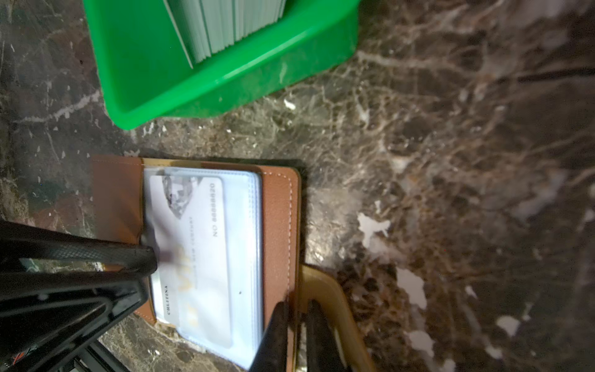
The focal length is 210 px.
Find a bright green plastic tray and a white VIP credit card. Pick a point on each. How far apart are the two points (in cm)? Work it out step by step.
Bright green plastic tray: pixel (151, 86), depth ≈ 8.8 cm
White VIP credit card: pixel (203, 205), depth ≈ 10.4 cm
Difference across the image ≈ 5.0 cm
Depth difference = 10.4 - 8.8 = 1.6 cm
Distance = √(difference across the image² + depth difference²) = √(5.0² + 1.6²) = 5.2 cm
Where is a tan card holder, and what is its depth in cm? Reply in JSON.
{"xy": [116, 171], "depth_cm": 13.8}
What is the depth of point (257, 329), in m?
0.101
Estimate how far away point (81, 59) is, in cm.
15.6
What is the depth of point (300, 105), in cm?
8.8
